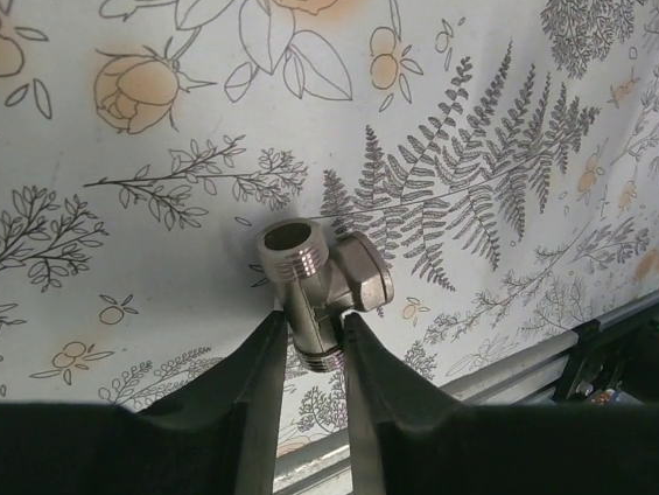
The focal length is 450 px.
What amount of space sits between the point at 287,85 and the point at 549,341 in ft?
0.86

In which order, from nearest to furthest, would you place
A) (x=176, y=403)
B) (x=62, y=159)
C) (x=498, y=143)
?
(x=176, y=403), (x=62, y=159), (x=498, y=143)

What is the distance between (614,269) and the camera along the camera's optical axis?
12.32 inches

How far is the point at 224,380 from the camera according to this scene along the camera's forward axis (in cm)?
8.9

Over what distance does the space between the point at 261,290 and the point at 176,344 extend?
0.03 metres

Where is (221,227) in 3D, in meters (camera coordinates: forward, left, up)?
(0.127, 0.030, 0.006)

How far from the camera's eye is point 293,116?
0.13 m

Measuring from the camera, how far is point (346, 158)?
0.470ft

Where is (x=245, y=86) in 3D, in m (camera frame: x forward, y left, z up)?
(0.116, 0.021, 0.041)

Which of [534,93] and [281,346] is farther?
[534,93]

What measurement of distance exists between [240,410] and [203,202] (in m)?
0.07

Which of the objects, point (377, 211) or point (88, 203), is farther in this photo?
point (377, 211)

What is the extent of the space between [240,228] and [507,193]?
4.99 inches

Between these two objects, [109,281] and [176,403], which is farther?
[109,281]

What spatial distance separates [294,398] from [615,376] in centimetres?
31.7

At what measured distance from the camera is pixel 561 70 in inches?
7.41

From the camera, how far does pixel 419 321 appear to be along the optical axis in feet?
0.66

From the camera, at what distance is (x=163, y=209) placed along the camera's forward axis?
0.380 ft

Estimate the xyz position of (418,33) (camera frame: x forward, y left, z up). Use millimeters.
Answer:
(140, -27, 65)

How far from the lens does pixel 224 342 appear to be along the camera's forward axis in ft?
0.47

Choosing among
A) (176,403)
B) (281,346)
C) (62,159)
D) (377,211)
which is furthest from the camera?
(377,211)

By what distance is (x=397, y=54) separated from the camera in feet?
0.45

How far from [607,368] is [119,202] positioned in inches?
15.27
